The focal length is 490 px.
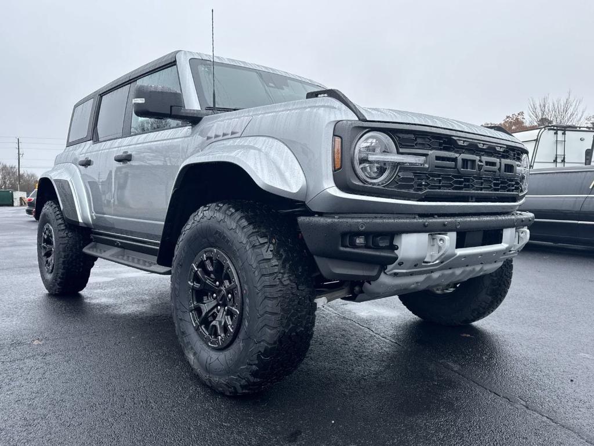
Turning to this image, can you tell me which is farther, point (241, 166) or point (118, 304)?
point (118, 304)

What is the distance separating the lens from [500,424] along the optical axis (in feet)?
7.45

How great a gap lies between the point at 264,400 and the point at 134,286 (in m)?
3.46

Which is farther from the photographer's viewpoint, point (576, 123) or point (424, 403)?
point (576, 123)

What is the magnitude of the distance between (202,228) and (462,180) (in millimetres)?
1389

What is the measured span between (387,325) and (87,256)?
2.83m

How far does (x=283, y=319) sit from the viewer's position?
2250 mm

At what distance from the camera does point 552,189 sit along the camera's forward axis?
25.0 feet

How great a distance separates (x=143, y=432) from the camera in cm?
217

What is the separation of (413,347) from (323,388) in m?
0.93

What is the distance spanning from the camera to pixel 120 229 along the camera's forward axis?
154 inches

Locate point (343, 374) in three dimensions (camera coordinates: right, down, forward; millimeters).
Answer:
(268, 883, 2848)

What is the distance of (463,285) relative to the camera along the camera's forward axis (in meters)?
3.54

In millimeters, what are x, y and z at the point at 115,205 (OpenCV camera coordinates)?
(-1468, -143, 3951)

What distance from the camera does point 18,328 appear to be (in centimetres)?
375

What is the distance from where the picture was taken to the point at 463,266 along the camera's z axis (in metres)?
2.58

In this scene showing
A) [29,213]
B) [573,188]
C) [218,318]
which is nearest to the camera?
[218,318]

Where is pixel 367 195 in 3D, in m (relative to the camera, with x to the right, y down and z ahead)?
(0.33, -0.13, 2.27)

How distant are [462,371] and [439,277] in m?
0.73

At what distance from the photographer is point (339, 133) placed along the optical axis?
7.37 feet

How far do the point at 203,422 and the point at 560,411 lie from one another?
1735mm

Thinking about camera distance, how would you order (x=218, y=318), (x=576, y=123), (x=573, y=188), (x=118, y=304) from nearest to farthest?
(x=218, y=318) → (x=118, y=304) → (x=573, y=188) → (x=576, y=123)

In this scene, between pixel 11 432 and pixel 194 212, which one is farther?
pixel 194 212
